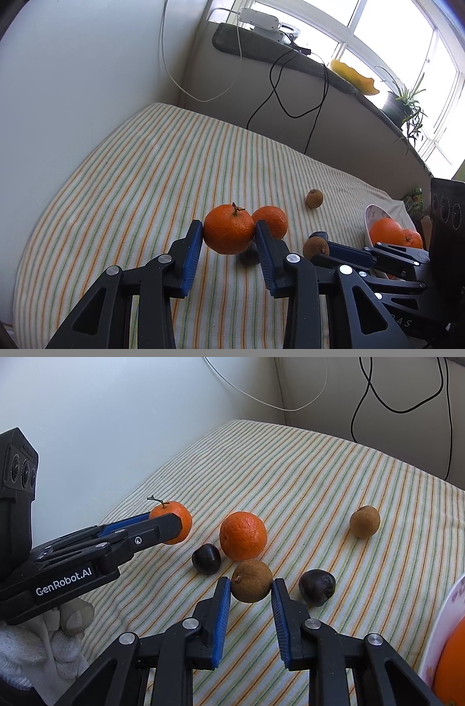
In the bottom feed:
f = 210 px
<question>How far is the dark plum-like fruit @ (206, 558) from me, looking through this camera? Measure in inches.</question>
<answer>6.5 in</answer>
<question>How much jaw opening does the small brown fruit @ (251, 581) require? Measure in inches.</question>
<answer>0.9 in</answer>
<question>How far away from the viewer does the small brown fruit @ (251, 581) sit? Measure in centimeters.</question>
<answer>11.0 cm</answer>
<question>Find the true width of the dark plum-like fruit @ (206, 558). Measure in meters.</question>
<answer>0.024 m</answer>
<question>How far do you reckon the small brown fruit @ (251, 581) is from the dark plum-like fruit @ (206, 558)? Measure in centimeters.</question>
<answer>6.5 cm</answer>
